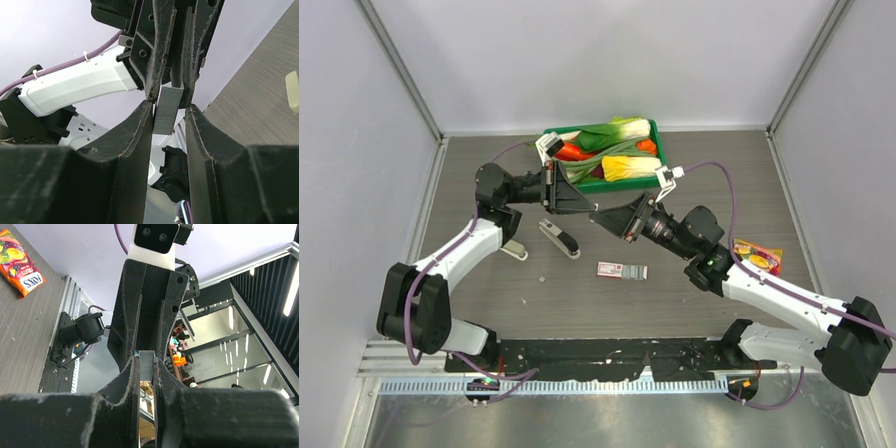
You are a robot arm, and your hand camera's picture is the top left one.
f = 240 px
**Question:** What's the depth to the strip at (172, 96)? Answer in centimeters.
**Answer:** about 13.1 cm

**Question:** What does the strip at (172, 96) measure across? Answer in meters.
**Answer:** about 0.012 m

